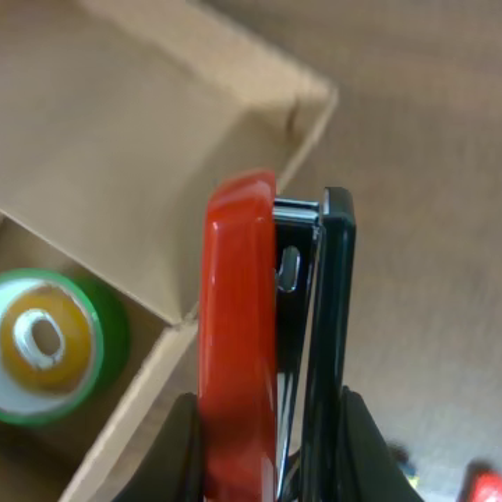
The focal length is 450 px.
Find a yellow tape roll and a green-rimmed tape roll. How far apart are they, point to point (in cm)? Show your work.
Yellow tape roll: pixel (43, 326), depth: about 31.1 cm
Green-rimmed tape roll: pixel (18, 405), depth: about 26.7 cm
Gap in the image plane: about 4.0 cm
Depth gap = 31.1 - 26.7 = 4.4 cm
Distance = sqrt(gap in the image plane^2 + depth gap^2) = sqrt(4.0^2 + 4.4^2) = 5.9 cm
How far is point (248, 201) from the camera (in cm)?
7.3
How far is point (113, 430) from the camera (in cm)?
20.7
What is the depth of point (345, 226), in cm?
7.3
